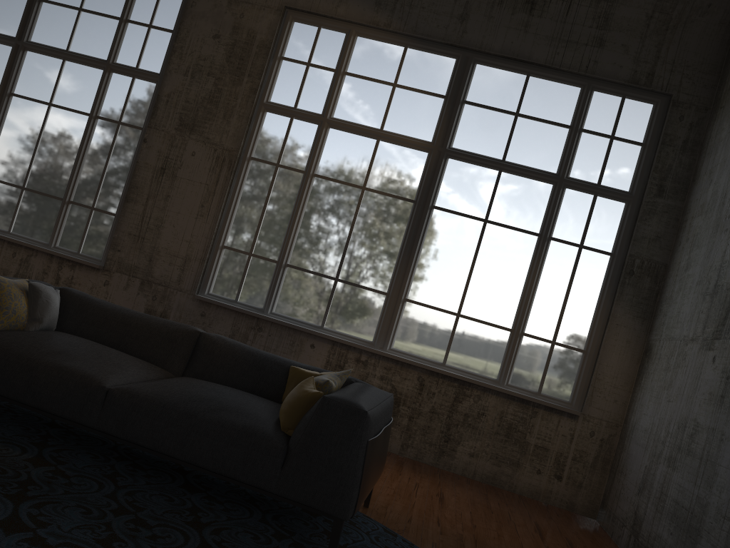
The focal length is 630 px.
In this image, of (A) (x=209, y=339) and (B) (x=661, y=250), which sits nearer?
(A) (x=209, y=339)

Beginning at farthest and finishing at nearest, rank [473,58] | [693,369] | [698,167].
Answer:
1. [473,58]
2. [698,167]
3. [693,369]

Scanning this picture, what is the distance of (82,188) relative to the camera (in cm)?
731

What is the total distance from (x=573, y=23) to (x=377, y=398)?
492 centimetres

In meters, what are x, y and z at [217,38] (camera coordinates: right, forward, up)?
(-1.67, 7.15, 2.90)

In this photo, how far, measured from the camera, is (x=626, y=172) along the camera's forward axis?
21.4ft

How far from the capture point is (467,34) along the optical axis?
6.78 meters

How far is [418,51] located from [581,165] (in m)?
2.15

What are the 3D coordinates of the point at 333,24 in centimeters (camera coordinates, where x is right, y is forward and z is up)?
(-35, 702, 300)

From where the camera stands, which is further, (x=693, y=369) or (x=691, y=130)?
(x=691, y=130)

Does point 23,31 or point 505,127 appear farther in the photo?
point 23,31

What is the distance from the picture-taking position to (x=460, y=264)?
21.9ft

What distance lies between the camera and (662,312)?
6.08m

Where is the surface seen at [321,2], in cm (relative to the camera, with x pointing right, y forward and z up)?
(-48, 702, 324)

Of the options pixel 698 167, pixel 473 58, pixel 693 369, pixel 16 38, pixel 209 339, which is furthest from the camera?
pixel 16 38

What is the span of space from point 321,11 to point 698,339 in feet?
16.7

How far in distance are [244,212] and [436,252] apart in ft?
7.15

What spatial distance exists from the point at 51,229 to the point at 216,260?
80.5 inches

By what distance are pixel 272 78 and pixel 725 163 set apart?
465 centimetres

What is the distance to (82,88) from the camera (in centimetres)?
740

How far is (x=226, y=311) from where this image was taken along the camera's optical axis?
272 inches

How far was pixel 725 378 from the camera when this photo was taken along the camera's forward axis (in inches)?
171

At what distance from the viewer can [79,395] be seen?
3.47 meters
